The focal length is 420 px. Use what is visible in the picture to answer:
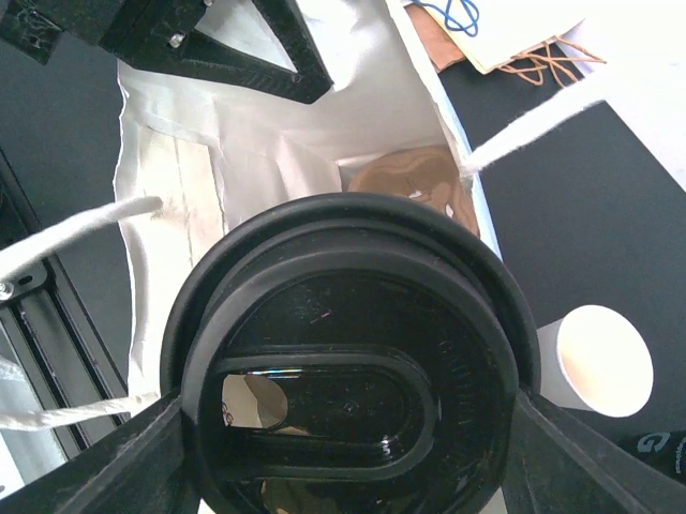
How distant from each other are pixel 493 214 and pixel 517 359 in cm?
42.6

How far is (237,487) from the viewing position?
0.09m

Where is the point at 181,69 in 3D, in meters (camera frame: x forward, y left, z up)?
(0.159, 0.060, 0.072)

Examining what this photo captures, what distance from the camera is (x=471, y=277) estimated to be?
94 millimetres

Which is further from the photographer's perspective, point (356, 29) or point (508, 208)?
point (508, 208)

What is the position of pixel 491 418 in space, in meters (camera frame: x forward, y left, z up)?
(0.092, -0.034, -0.035)

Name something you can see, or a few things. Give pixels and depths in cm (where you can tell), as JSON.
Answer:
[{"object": "brown cup carrier", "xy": [413, 176]}, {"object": "black lid", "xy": [354, 396], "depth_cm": 9.4}]

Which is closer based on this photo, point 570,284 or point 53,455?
point 53,455

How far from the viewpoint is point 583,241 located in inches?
20.09

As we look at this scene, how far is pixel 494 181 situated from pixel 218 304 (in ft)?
1.60

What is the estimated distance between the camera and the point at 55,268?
37.1 centimetres

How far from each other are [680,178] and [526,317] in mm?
683

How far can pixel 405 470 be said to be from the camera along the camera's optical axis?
9.3cm

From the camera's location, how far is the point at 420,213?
3.60 inches

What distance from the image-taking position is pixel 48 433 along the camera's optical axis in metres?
0.33

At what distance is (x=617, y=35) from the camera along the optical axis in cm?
58.2

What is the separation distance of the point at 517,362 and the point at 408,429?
31 mm

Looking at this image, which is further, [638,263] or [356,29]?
[638,263]
